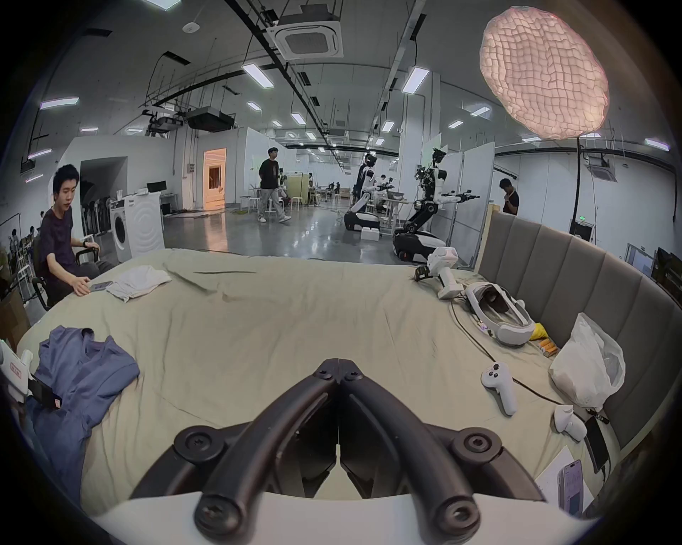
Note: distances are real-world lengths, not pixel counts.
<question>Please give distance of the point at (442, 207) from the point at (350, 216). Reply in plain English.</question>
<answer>Close to 1.81 m.</answer>
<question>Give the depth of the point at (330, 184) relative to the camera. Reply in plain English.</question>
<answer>The depth is 6.26 m.</answer>
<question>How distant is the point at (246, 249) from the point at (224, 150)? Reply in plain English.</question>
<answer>Somewhere around 5.67 m.</answer>
